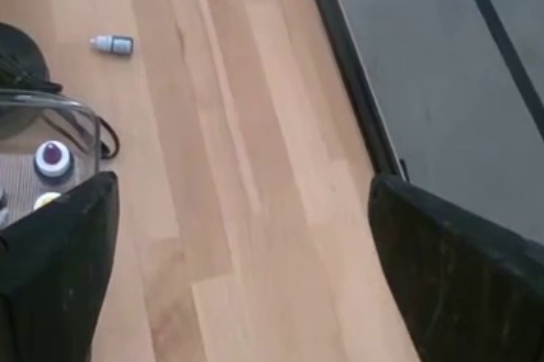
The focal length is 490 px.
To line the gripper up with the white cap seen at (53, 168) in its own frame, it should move 13.1 centimeters to the left and 12.3 centimeters down.
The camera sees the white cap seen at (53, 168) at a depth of 40.6 centimeters.
